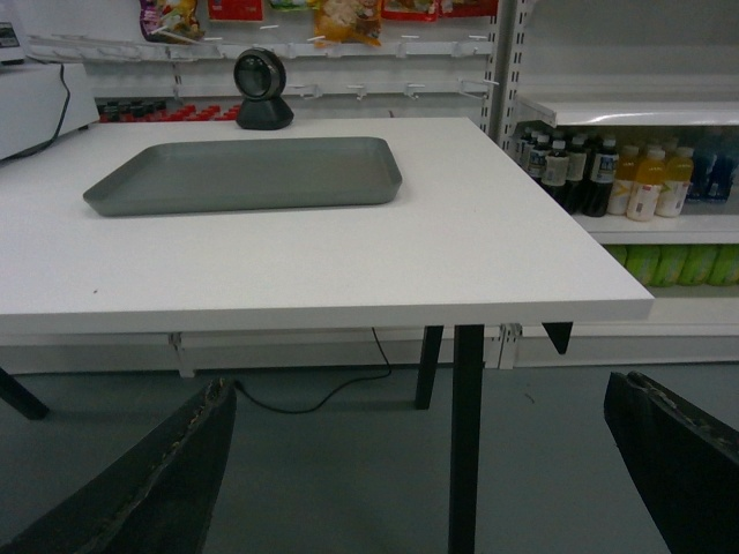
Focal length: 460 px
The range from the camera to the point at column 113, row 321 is 14 inches.
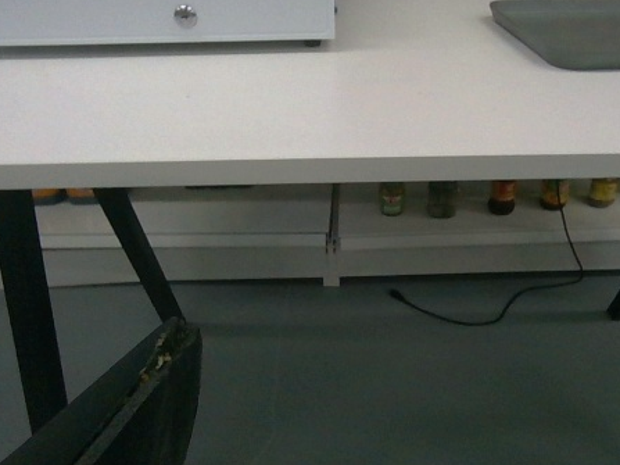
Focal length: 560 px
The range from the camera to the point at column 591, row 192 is 54 inches.
